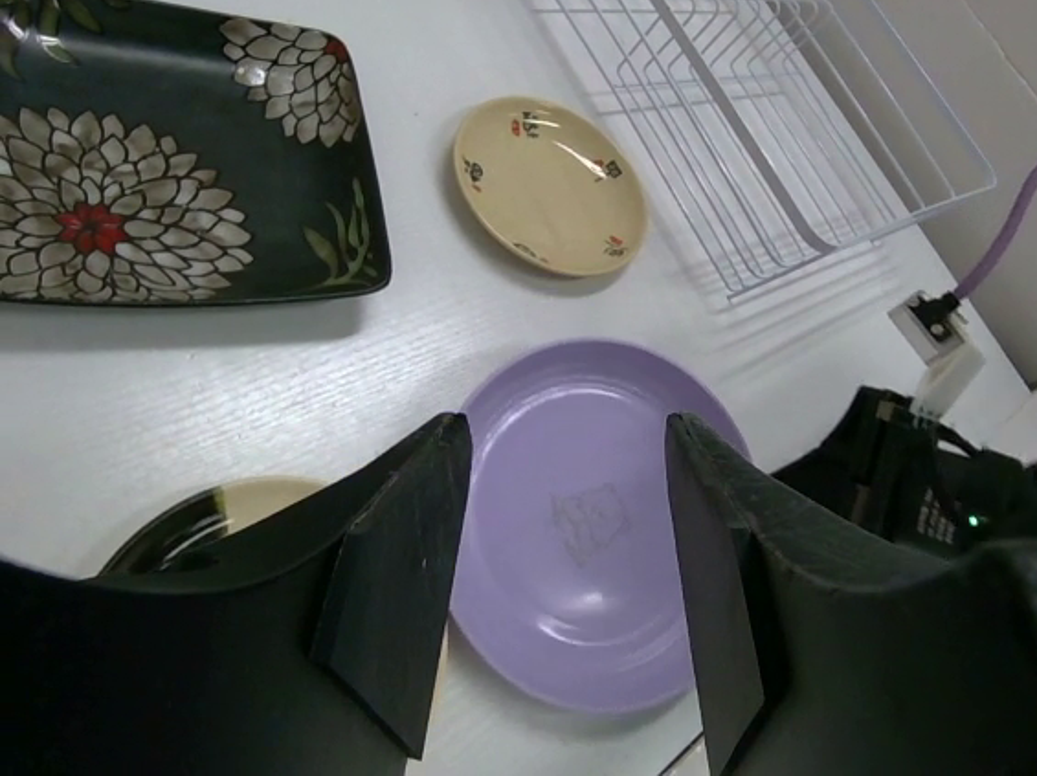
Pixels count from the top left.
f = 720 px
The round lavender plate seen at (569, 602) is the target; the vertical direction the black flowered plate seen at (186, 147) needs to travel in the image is down.
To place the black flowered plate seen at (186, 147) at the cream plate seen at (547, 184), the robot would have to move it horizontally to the right in the image.
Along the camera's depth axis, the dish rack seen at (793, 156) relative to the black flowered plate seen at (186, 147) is farther.
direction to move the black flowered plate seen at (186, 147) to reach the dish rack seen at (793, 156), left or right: right
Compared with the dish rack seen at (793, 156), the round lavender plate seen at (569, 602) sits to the left in the photo.
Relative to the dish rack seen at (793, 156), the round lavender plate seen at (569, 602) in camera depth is closer.
